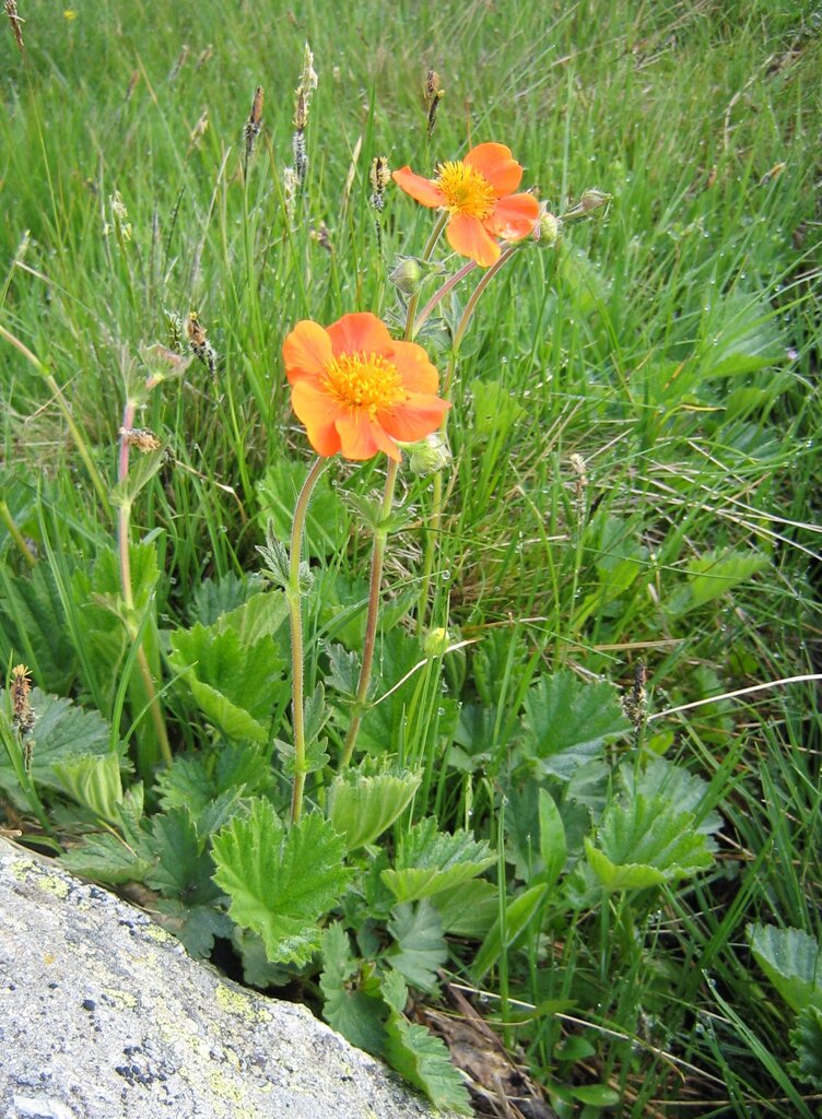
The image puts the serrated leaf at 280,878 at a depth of 32.8 centimeters.
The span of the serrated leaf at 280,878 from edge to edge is 3.6 centimeters.
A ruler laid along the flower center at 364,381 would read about 1.7 centimeters.
